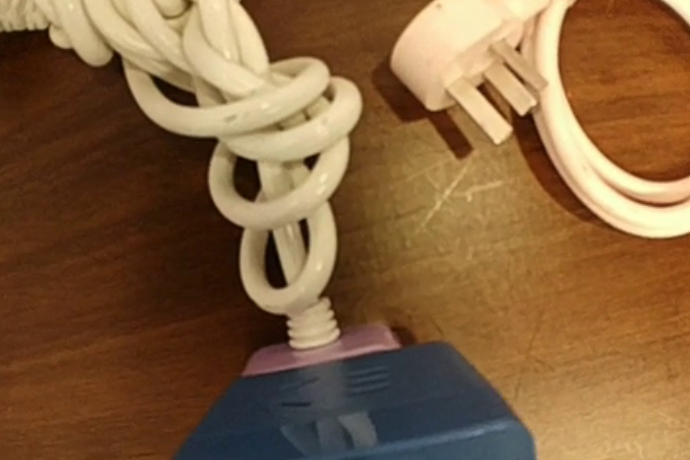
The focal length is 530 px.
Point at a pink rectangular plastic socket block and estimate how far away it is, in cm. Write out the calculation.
Position in the image: (368, 335)
Endpoints: (247, 363), (395, 335)
Size in the image = sqrt((395 - 247)^2 + (363 - 335)^2) = 151 px
Real size ≈ 4.2 cm
Distance from the camera = focal length * real size / size in the image = 530 * 4.2 / 151 = 14.7 cm
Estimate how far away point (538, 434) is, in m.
0.166
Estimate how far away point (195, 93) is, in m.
0.143
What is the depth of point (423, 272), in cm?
16.1
